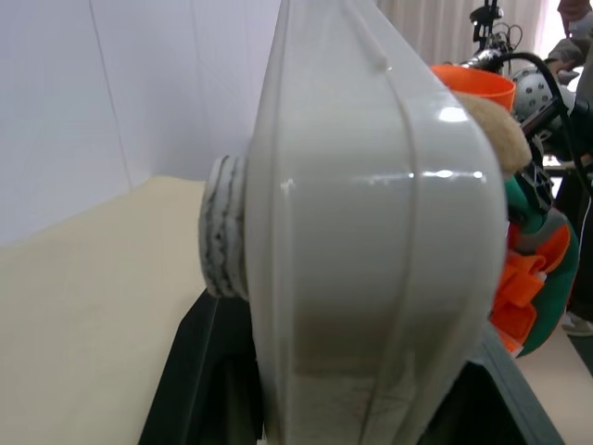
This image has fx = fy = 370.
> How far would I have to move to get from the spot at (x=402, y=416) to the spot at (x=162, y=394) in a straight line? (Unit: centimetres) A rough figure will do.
4 cm
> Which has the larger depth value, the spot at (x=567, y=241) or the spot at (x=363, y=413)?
The spot at (x=567, y=241)
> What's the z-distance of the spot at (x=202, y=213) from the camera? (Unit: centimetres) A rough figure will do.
6 cm
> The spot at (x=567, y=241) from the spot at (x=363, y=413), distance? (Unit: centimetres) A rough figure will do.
24 cm
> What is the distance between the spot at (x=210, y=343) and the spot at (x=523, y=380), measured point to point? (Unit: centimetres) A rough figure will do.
5 cm
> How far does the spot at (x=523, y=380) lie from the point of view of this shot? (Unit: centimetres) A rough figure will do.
6 cm
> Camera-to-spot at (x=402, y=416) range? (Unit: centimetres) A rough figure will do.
6 cm
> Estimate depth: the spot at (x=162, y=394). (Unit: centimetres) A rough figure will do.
6 cm
